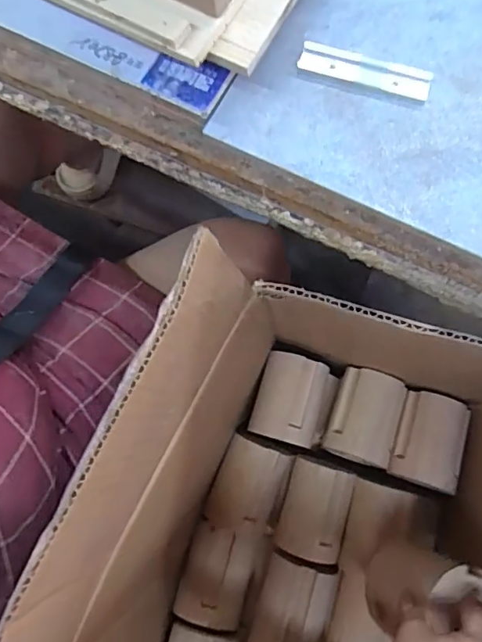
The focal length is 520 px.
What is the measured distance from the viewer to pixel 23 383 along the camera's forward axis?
338 mm

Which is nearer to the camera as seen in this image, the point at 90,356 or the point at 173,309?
the point at 173,309

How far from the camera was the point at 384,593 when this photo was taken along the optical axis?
1.597 feet

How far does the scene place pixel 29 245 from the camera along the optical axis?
0.448 m

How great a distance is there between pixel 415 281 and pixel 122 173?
71.3 cm

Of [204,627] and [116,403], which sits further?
[204,627]

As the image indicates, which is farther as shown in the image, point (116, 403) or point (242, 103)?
point (242, 103)

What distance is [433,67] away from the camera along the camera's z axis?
0.952ft

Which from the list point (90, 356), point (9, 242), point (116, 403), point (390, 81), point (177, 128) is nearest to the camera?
point (116, 403)

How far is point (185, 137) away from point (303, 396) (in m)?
0.394

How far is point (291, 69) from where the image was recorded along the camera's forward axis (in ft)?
0.980

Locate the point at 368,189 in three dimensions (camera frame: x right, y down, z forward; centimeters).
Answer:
(7.2, -7.5, 28.3)

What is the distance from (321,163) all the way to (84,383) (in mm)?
220

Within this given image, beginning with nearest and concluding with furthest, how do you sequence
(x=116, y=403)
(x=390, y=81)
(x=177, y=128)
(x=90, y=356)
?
(x=116, y=403), (x=390, y=81), (x=177, y=128), (x=90, y=356)

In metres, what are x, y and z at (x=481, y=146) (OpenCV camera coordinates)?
(0.139, -0.101, 0.280)

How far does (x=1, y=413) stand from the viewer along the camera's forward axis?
0.310m

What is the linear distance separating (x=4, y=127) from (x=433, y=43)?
1.294 ft

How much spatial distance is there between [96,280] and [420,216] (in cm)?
26.2

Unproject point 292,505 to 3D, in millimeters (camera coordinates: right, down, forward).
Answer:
(62, 209, 643)

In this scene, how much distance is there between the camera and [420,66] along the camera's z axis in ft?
0.954

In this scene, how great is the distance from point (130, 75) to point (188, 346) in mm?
168

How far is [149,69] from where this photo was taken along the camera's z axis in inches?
12.19

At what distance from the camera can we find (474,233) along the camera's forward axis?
0.896 feet
